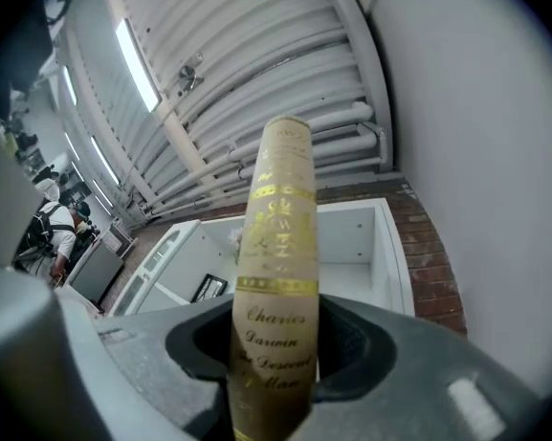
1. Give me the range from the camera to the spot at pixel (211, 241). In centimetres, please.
~68.8 cm
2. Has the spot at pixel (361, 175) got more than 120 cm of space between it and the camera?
no
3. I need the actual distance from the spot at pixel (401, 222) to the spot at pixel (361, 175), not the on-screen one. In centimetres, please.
~50.5 cm
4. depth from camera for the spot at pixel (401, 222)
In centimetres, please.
~56.4 cm
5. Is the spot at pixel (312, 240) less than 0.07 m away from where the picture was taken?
no
